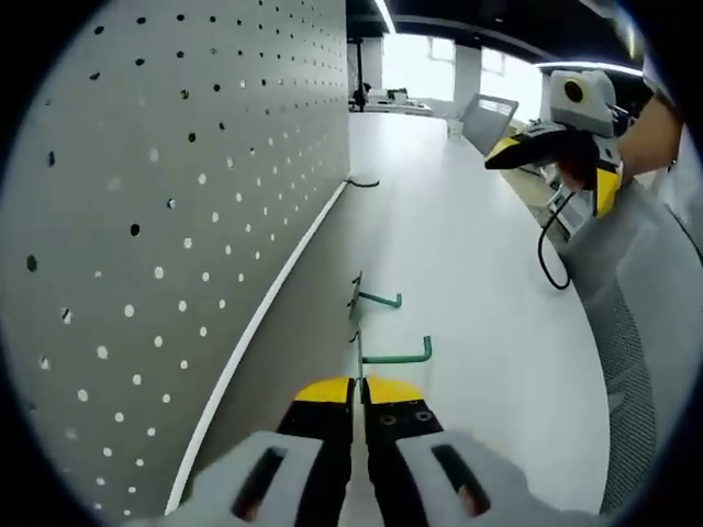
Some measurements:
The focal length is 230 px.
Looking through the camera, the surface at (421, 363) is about 158 mm away.
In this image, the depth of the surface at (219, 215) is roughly 125 mm.
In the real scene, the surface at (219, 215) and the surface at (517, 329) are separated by 255 mm, point to point.
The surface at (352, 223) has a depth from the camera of 298 mm.
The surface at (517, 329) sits 169 mm from the camera.
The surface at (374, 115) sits 1353 mm from the camera.
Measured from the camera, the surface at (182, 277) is 103 mm away.
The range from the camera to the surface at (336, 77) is 247 mm.
